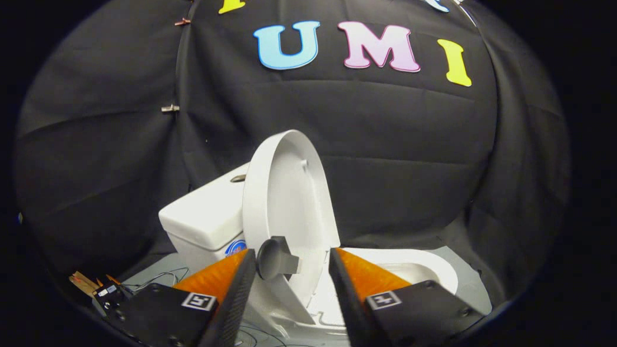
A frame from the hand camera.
Question: What distance separates the point at (389, 217) from the camera in inches?
Answer: Relative to the camera, the point at (389, 217) sits at a depth of 31.3 in.

Question: distance from camera to the white ceramic cistern located at (204, 218) in inches?
Answer: The camera is separated from the white ceramic cistern located at (204, 218) by 7.3 in.

